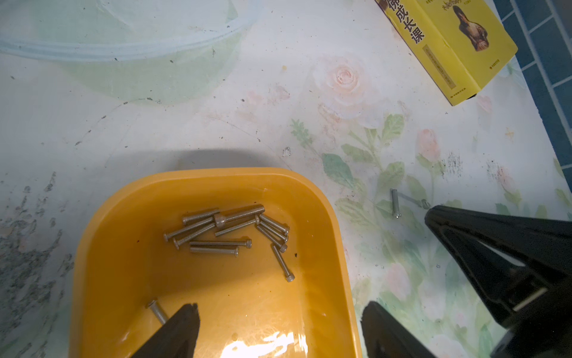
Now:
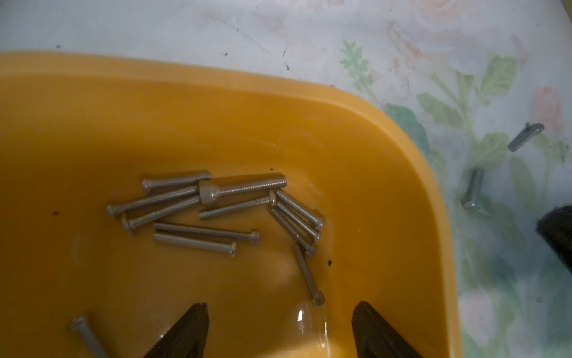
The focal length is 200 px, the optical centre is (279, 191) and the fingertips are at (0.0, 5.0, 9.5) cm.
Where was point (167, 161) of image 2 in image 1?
[195, 204]
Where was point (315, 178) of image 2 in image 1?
[281, 205]
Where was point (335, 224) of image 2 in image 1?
[296, 231]
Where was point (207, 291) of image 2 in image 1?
[222, 279]
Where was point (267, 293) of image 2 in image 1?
[259, 276]
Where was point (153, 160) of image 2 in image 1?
[188, 205]
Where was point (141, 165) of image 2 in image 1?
[180, 209]
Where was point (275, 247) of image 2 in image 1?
[261, 248]
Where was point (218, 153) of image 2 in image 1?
[224, 197]
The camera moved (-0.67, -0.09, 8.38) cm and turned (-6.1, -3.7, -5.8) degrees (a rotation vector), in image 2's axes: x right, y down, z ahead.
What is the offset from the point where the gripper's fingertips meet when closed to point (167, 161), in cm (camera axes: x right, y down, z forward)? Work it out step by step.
Match in image 1: (195, 204)
Lens distortion: small
With the camera's turn undone = (195, 204) rotated by (6.1, 3.7, 5.8) degrees = (210, 175)
Disparity in x = 210 − 167 = 43 px
Pixels from centre = 210 − 279 = -69 px
Depth = (focal length × move right − pixels from centre × move ahead) / disparity = (200 × (-0.67) − (-69) × 8.38) / 43 = (-134 − (-578.22)) / 43 = 444.22 / 43 = 10.3 cm
Right of the camera = (x − centre x) × depth / focal length = (167 − 279) × 10.3 / 200 = -5.8 cm
Down from the camera = (y − centre y) × depth / focal length = (161 − 191) × 10.3 / 200 = -1.5 cm
Offset = (right, down, depth) − fingertips = (-5.8, -1.5, 10.3) − (0.0, 5.0, 9.5) = (-5.8, -6.5, 0.8) cm
If I closed now, would that point be between the fingertips? no
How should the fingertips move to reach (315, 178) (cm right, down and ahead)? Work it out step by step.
Match in image 1: (281, 205)
Lens distortion: small
With the camera's turn undone = (281, 205) rotated by (6.1, 3.7, 5.8) degrees = (294, 185)
Disparity in x = 294 − 315 = -21 px
Pixels from centre = 294 − 279 = 15 px
Depth = (focal length × move right − pixels from centre × move ahead) / disparity = (200 × (-0.67) − 15 × 8.38) / (-21) = (-134 − 125.7) / (-21) = -259.7 / (-21) = 12.4 cm
Right of the camera = (x − centre x) × depth / focal length = (315 − 279) × 12.4 / 200 = 2.2 cm
Down from the camera = (y − centre y) × depth / focal length = (178 − 191) × 12.4 / 200 = -0.8 cm
Offset = (right, down, depth) − fingertips = (2.2, -0.8, 12.4) − (0.0, 5.0, 9.5) = (2.2, -5.8, 2.9) cm
If I closed now, would that point be between the fingertips? no
